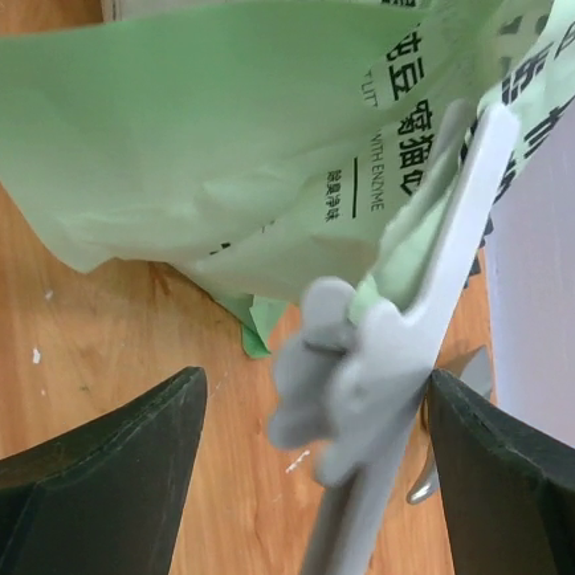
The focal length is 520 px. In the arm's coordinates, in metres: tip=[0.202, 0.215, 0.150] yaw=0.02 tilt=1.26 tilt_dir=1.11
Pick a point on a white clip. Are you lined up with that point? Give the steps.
White clip: pixel (351, 383)
Spot straight below the gripper: (315, 382)
Offset right in the image ≈ -0.020 m (measured parallel to the ground, though from here the point appears right of the landing spot)
Offset up in the image ≈ -0.001 m
Image right, in the arm's axes = (cos(yaw), sin(yaw)) = (cos(0.02), sin(0.02)) = (1.000, 0.020)
Image up, in the arm's axes = (-sin(yaw), cos(yaw)) = (-0.020, 1.000)
Move = offset right · image right + offset up · image up = -0.020 · (1.000, 0.020) + (-0.001) · (-0.020, 1.000) = (-0.020, -0.001) m
New position = tip + move = (0.202, 0.215) + (-0.020, -0.001) = (0.182, 0.214) m
Length of the move = √((-0.020)² + (-0.001)²) = 0.02002 m
Lined up (within 0.02 m)? 0.02002 ≥ 0.02, so no
